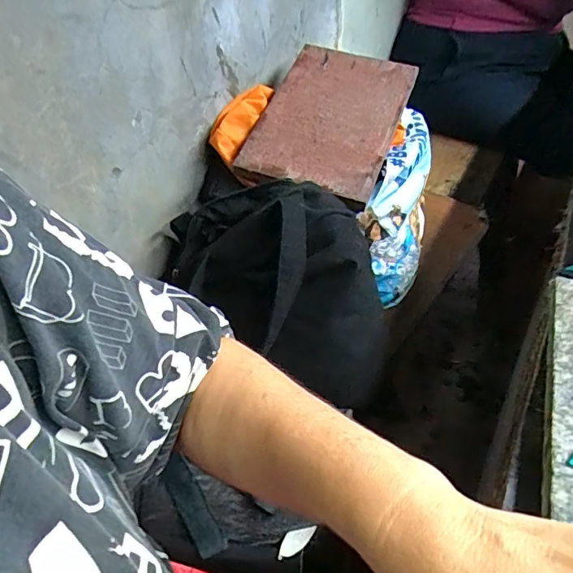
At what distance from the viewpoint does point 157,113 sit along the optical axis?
606mm

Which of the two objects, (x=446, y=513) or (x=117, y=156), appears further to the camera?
(x=117, y=156)

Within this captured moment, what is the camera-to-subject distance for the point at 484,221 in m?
0.837

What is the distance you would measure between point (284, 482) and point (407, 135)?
1.900ft

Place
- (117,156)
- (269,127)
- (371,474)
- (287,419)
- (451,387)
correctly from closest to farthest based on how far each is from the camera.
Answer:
1. (371,474)
2. (287,419)
3. (117,156)
4. (269,127)
5. (451,387)

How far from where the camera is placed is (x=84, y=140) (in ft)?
1.735

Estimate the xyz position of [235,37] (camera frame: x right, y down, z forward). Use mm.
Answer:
(-73, -358, 700)

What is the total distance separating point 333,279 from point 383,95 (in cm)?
34.4

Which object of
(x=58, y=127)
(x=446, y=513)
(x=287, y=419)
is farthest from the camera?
(x=58, y=127)

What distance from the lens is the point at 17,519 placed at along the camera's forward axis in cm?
18.5

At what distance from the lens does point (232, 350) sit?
0.329m

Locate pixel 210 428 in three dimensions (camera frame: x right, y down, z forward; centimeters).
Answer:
(-4.7, 8.7, 29.8)

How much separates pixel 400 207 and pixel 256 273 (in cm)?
23.3

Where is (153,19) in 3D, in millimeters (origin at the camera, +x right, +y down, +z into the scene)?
(-154, -309, 563)

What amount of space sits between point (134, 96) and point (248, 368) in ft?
1.352

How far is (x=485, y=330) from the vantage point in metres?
1.277

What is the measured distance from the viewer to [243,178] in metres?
0.649

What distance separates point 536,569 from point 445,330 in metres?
1.231

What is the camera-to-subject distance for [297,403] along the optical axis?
0.910ft

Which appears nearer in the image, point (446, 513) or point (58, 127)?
point (446, 513)

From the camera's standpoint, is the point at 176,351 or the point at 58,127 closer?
the point at 176,351

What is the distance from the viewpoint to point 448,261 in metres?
0.899

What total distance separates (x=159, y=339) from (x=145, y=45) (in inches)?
16.74
